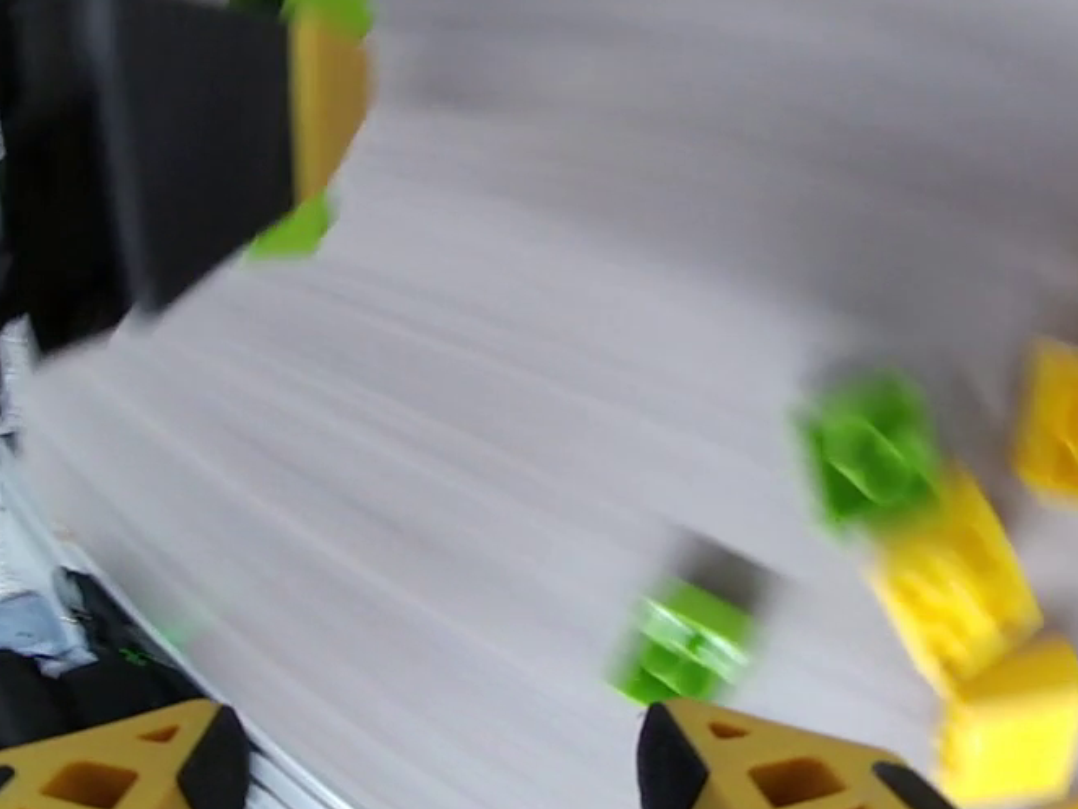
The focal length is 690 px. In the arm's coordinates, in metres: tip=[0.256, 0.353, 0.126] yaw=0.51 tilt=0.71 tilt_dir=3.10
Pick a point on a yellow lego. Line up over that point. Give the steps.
Yellow lego: pixel (953, 588)
Where the gripper would land: (705, 535)
Error right in the image ≈ 0.069 m
Error up in the image ≈ 0.007 m (measured in the arm's xy plane; from this camera angle, the point appears below the landing spot)
Image right, in the arm's axes = (cos(yaw), sin(yaw)) = (cos(0.51), sin(0.51)) = (0.873, 0.488)
Image up, in the arm's axes = (-sin(yaw), cos(yaw)) = (-0.488, 0.873)
Move = error right * image right + error up * image up = 0.069 * (0.873, 0.488) + 0.007 * (-0.488, 0.873) = (0.057, 0.040) m
New position = tip + move = (0.256, 0.353) + (0.057, 0.040) = (0.313, 0.393) m
Length of the move = sqrt(0.057^2 + 0.040^2) = 0.070 m
Lined up to begin with (within 0.02 m)? 0.070 >= 0.02, so no
